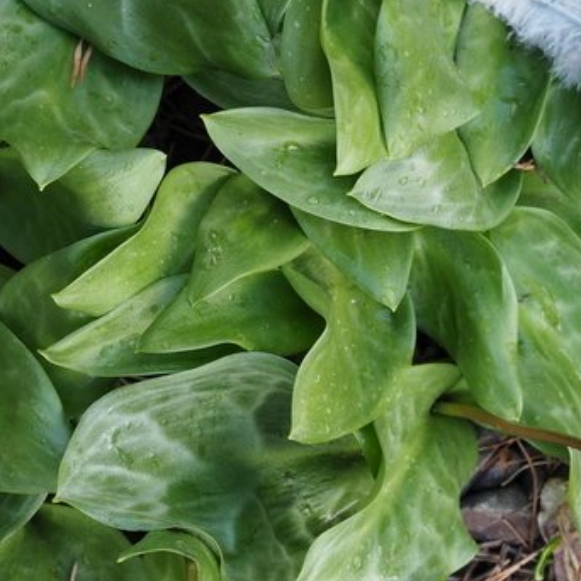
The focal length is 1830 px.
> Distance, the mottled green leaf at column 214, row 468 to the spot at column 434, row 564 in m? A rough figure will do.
0.07 m.
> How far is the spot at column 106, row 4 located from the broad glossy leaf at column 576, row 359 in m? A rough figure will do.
0.18 m.
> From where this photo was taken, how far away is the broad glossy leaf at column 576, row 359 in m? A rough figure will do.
0.56 m.
